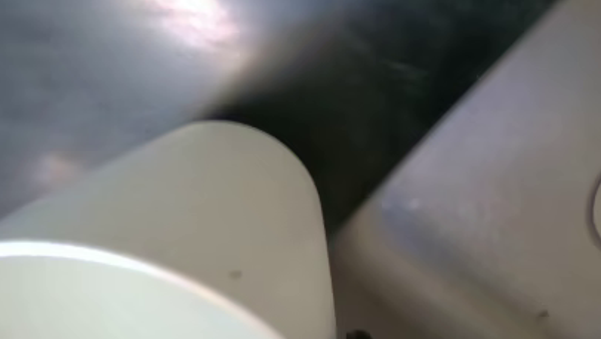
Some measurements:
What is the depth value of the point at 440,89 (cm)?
The point at 440,89 sits about 14.6 centimeters away.
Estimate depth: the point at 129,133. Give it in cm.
17.2 centimeters, roughly.
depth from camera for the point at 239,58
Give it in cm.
Estimated at 15.4 centimeters.
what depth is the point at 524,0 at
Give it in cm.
Its depth is about 13.3 centimeters.
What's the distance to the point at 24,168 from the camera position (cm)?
I'd say 18.7 centimeters.
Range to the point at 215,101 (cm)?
About 16.1 centimeters from the camera.
